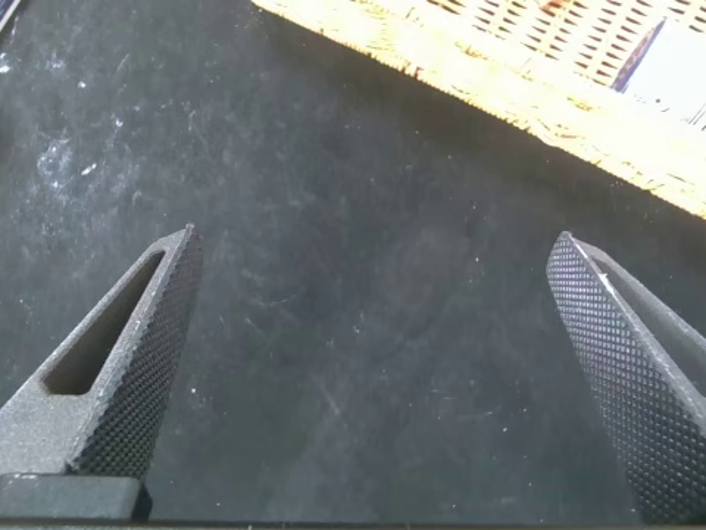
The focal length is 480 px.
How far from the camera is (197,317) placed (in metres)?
0.289

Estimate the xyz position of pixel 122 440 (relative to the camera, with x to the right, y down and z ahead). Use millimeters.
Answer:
(-38, 29, 78)

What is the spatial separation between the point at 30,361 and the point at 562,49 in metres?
0.373

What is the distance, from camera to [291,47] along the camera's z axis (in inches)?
11.47

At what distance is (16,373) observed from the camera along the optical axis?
0.998 ft

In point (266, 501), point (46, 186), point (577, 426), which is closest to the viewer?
point (577, 426)

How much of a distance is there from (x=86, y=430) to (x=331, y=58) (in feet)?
0.869

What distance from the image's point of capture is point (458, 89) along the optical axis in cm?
26.1

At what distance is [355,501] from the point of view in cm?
26.7

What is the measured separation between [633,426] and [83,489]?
9.4 cm

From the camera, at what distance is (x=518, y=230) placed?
26.3 centimetres

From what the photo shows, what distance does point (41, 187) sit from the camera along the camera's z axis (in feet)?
1.021

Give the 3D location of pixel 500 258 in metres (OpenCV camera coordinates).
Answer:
(0.081, -0.004, 0.264)

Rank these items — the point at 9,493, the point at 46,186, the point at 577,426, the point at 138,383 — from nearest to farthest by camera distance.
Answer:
the point at 9,493 → the point at 138,383 → the point at 577,426 → the point at 46,186

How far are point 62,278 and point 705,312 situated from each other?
0.374 m

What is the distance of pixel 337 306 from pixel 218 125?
13.5 centimetres

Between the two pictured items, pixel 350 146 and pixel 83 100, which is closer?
pixel 350 146

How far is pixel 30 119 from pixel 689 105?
0.379 meters

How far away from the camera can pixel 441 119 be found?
0.274m

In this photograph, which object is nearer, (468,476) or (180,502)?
(468,476)

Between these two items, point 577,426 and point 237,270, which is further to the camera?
point 237,270

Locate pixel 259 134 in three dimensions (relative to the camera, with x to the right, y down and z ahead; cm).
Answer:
(-5.7, -7.9, 29.1)

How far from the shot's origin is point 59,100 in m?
0.314
